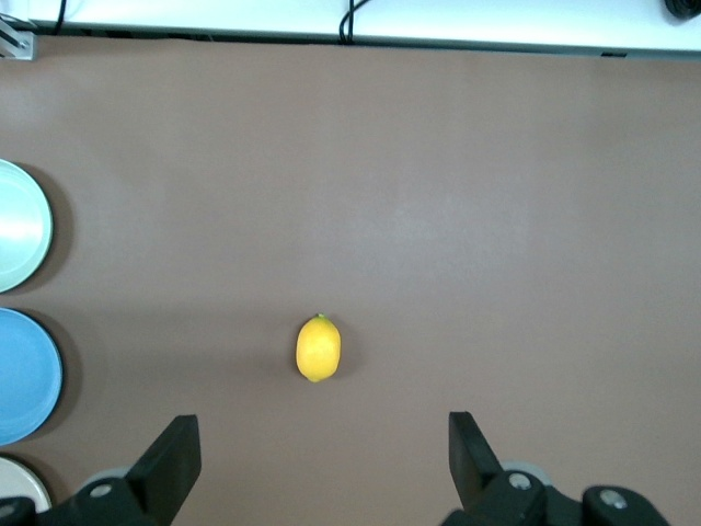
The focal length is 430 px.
What depth would a depth sensor at the camera report for the lemon at column 319, row 349? Use a full sentence.
The distance from the camera to the lemon at column 319, row 349 is 56.0 centimeters.
is the spot at pixel column 329, row 93 further away than 30 centimeters from cam
Yes.
How far does the spot at pixel column 332, row 186 sit from the lemon at column 319, row 349? Use a full sentence.
The direct distance between the lemon at column 319, row 349 and the spot at pixel column 332, row 186 works out to 23.4 centimeters.
how far away is the spot at pixel column 543, row 306 from the camera in this shot
Use a full sentence.
The spot at pixel column 543, row 306 is at a depth of 61.9 centimeters.
How far off is the spot at pixel column 332, row 186 from whoever took this picture? Use a full sentence.
Seen from the camera, the spot at pixel column 332, row 186 lies at a depth of 62.3 centimeters.
Find out if the spot at pixel column 206, row 251 is farther than 27 centimeters from the camera
Yes.
How far is the spot at pixel column 412, row 472 from me, looking through this camera? Use a full sentence.
The spot at pixel column 412, row 472 is at a depth of 61.8 centimeters.
Is the spot at pixel column 153, row 424 in excess of 100 centimeters from the lens?
No.
